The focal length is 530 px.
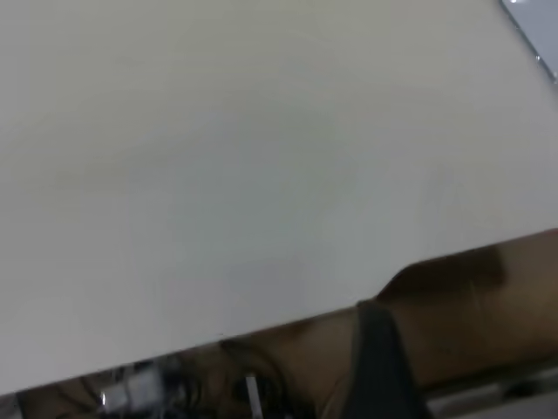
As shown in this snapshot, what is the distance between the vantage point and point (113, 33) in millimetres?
534

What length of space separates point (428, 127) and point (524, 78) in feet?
0.337

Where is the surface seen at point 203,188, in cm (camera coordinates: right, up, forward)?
(-7.7, 2.6, 50.5)

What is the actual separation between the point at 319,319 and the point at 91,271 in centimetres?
21.4

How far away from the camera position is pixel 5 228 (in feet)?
1.644

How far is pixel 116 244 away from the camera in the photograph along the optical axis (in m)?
0.497

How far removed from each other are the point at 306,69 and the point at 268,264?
195 millimetres

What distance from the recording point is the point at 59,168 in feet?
1.677

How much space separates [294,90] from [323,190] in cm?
10.4

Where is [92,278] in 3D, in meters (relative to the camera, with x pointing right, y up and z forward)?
(-0.175, -0.058, 0.491)

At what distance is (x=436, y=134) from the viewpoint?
50.8 centimetres

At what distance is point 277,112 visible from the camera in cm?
51.7

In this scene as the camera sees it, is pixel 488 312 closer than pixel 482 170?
No

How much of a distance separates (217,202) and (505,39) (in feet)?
1.045

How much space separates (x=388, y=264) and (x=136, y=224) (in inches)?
9.30

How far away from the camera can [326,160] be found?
0.507 m

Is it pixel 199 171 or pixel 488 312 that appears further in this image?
pixel 488 312

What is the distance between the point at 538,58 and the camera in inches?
20.34

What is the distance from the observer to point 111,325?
48.2 cm

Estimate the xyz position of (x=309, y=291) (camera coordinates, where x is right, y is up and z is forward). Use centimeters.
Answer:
(2.2, -6.8, 48.4)
